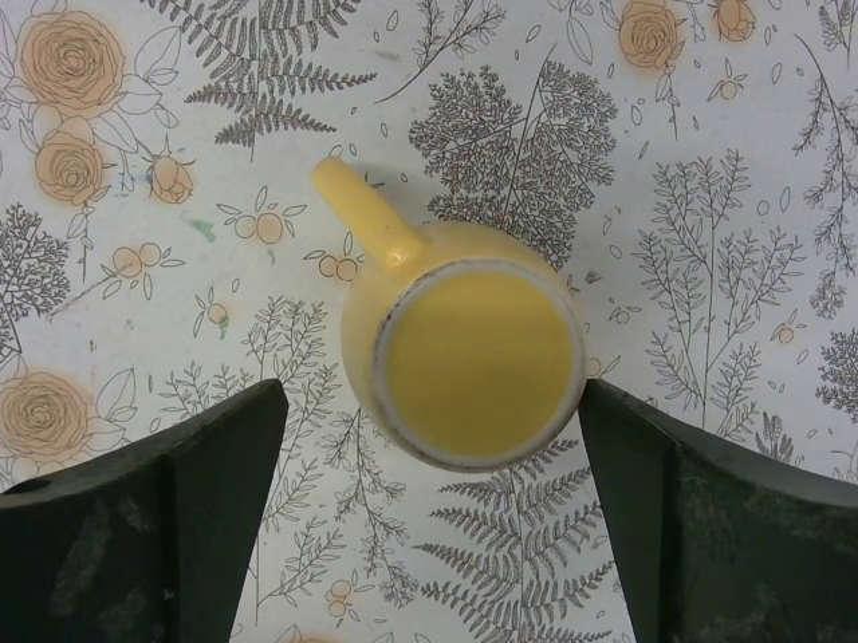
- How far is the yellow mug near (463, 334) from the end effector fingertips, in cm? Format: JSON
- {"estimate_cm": 2.7}
